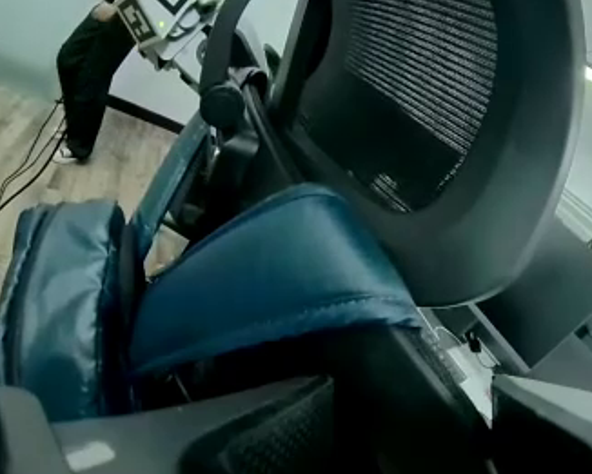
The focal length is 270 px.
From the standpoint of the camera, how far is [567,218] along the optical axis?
77.01 inches

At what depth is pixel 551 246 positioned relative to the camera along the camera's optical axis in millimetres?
427

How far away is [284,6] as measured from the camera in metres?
1.950

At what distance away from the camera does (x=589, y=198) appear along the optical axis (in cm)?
179.5

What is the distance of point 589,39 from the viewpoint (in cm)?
127.3

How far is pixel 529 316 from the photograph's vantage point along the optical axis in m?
0.431

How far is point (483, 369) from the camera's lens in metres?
0.573

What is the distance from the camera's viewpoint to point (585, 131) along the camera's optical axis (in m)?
1.895

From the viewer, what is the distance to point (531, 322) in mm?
425

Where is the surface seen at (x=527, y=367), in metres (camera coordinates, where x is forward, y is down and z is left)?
(0.406, 0.295, -0.471)
